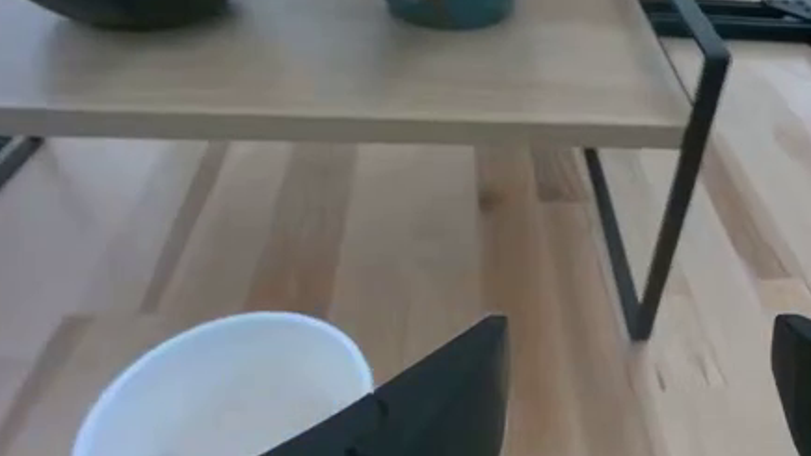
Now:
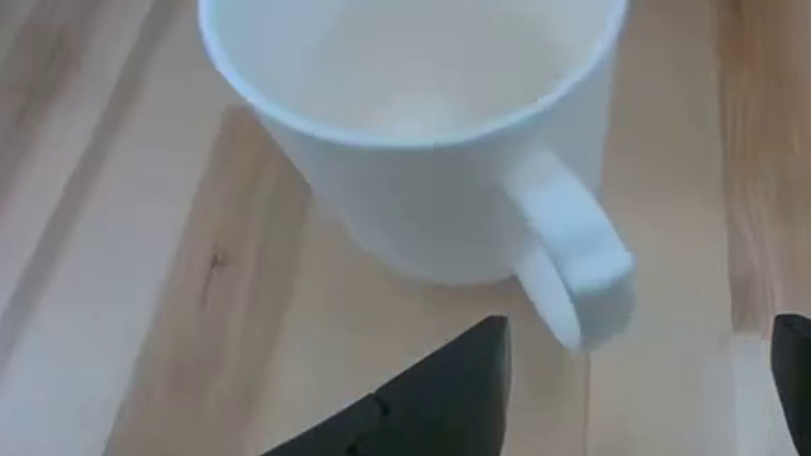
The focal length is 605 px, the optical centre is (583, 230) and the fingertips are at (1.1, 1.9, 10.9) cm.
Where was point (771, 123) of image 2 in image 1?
[531, 432]
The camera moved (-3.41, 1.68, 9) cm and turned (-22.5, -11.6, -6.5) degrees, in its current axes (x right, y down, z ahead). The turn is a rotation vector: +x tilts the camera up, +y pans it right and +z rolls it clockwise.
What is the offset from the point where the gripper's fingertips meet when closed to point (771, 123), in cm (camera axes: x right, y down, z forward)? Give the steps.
Match in image 1: (531, 432)
Lens distortion: small
Without the rotation = (531, 432) rotated by (22.5, 11.6, 6.5) degrees = (647, 187)
Shift in x = 647 - 771 = -124 px
Pixels from centre = 647 - 583 = 64 px
Depth = (focal length * move right - pixels from centre * move ahead) / shift = (605 * (-3.41) - 64 * 9) / (-124) = (-2063.05 - 576) / (-124) = -2639.05 / (-124) = 21.3 cm
Right of the camera = (x - centre x) * depth / focal length = (771 - 583) * 21.3 / 605 = 6.6 cm
Down from the camera = (y - centre y) * depth / focal length = (123 - 230) * 21.3 / 605 = -3.8 cm
Offset = (right, down, depth) - fingertips = (6.6, -3.8, 21.3) - (1.1, 1.9, 10.9) = (5.5, -5.7, 10.4) cm
Between the fingers? no
